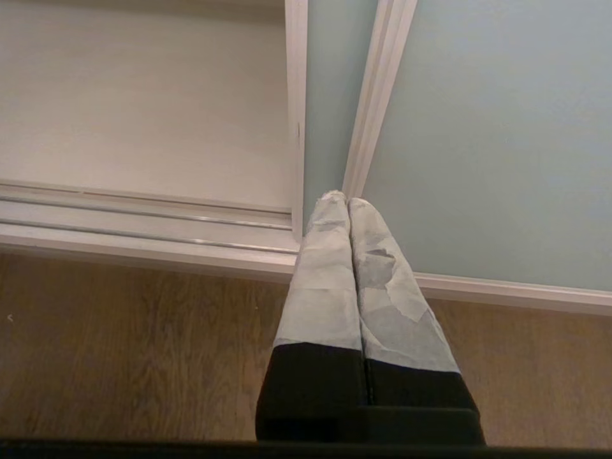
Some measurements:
**Question:** Need the closer of the floor located at <87, 356> and pixel <516, 54> to the camera. Reply in plain English.
**Answer:** Of the floor located at <87, 356> and pixel <516, 54>, the camera is closer to pixel <516, 54>.

**Question:** Can you tell how far the sliding wardrobe door located at <534, 140> is from the camera in centimeters? No need to be exact. Reply in plain English.
**Answer:** Measured from the camera, the sliding wardrobe door located at <534, 140> is 34 centimetres away.

**Question:** Check which of pixel <477, 73> and pixel <28, 310> is farther from the camera. Reply in plain English.
**Answer:** Comparing pixel <477, 73> with pixel <28, 310>, the object at greater depth is pixel <28, 310>.

**Question:** How far off is pixel <220, 364> from whoever took this picture in centimeters? No need to be exact. Reply in plain English.
**Answer:** Pixel <220, 364> has a depth from the camera of 67 centimetres.

**Question:** How much distance lies between the sliding wardrobe door located at <534, 140> and the floor located at <87, 356>, point to point in centimeters? No need to be exact. Reply in plain English.
**Answer:** The floor located at <87, 356> lies at a distance from the sliding wardrobe door located at <534, 140> of about 70 centimetres.

